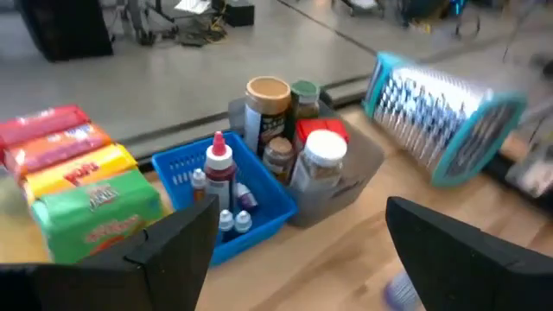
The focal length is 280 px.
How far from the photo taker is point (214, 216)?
100mm

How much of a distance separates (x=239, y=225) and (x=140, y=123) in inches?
66.28

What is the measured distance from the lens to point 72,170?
8.46 inches

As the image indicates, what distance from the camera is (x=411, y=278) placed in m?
0.091

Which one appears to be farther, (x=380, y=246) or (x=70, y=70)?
(x=70, y=70)

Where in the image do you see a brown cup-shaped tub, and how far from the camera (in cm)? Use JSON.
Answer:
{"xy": [267, 109], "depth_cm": 36.1}

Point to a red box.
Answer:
[306, 127]

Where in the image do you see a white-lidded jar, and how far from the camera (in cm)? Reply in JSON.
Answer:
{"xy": [321, 155], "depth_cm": 29.3}

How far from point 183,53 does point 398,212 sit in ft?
8.926

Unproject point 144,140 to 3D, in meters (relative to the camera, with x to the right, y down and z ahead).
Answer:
(-0.790, -0.104, 1.640)

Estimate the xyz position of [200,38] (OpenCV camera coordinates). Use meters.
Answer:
(-0.757, -1.159, 2.700)

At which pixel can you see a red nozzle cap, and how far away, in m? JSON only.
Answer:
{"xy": [219, 145], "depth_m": 0.286}

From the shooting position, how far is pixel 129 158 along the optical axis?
23.8 centimetres

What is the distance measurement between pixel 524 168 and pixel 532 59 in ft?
13.222

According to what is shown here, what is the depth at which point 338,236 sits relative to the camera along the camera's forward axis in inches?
13.95

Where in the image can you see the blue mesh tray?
[262,209]

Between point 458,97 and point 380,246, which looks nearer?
point 380,246

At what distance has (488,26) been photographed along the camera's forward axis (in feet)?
12.950

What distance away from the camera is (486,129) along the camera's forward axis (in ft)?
1.260

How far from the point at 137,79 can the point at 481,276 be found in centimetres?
240.0

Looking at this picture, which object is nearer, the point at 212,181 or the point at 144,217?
the point at 144,217

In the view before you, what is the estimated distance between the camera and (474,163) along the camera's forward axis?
0.427 metres

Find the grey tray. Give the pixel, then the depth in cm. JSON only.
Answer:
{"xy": [346, 187], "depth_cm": 33.4}
